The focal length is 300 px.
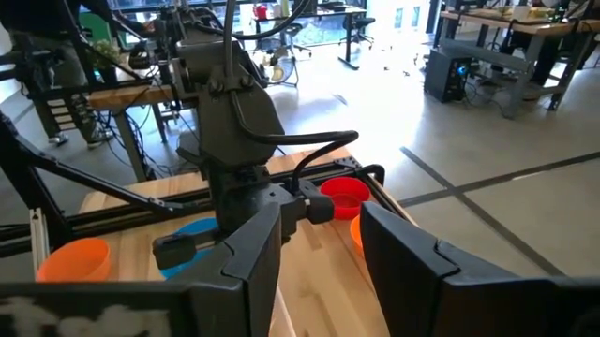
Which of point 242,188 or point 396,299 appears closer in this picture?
point 396,299

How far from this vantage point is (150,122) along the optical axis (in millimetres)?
3050

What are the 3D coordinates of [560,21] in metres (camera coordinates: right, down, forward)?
(2.396, -1.337, 2.777)

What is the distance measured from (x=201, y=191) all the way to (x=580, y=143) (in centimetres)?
328.1

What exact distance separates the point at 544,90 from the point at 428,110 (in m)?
1.153

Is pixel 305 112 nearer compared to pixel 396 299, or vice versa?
pixel 396 299

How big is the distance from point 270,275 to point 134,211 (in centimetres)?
77.3

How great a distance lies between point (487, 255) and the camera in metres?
1.656

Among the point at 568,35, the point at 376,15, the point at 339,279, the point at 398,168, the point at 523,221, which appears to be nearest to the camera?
the point at 339,279

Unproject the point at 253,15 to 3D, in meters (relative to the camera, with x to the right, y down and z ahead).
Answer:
(-0.623, -2.094, 4.207)

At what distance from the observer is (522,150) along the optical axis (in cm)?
259.4

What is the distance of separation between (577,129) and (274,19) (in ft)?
12.138

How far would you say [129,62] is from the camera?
5.404 ft

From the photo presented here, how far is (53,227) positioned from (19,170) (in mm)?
143

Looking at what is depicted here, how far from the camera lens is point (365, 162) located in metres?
2.534

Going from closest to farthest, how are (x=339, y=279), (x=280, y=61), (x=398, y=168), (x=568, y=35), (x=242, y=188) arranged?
(x=242, y=188)
(x=339, y=279)
(x=398, y=168)
(x=568, y=35)
(x=280, y=61)

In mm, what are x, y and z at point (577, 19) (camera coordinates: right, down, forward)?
(2544, -1345, 2765)

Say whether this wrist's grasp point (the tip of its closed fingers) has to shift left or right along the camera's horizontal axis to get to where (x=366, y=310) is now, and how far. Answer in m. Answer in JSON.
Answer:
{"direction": "right", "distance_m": 0.105}

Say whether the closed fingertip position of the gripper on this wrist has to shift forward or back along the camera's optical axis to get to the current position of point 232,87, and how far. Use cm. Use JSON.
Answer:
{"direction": "forward", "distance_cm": 12.0}

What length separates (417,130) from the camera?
117.37 inches

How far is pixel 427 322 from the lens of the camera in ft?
0.216

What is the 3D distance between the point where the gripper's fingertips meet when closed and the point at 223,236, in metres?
0.216

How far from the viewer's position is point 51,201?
629 millimetres

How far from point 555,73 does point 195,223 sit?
431.6 centimetres

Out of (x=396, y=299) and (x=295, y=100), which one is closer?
(x=396, y=299)

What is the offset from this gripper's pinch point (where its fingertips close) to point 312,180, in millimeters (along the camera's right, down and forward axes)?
(26, 17, 707)

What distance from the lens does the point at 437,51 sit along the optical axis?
350.6cm
